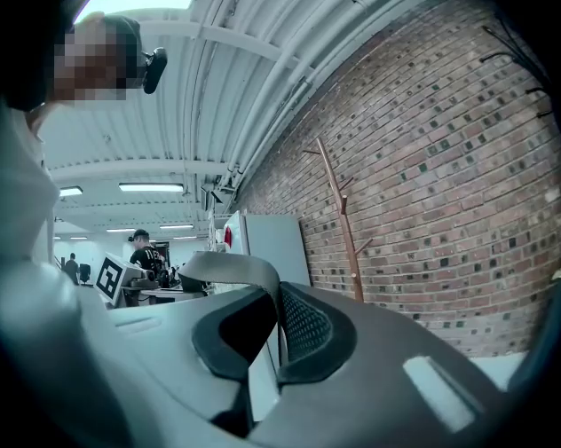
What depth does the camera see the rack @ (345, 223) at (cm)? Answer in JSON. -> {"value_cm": 51.4}
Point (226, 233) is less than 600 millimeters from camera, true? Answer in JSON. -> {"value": false}
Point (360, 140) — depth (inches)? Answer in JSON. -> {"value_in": 27.2}
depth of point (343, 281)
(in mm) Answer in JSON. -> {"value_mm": 882}
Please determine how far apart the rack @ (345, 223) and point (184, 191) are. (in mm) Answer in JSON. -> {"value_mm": 2869}
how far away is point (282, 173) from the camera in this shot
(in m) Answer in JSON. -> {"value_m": 1.461}
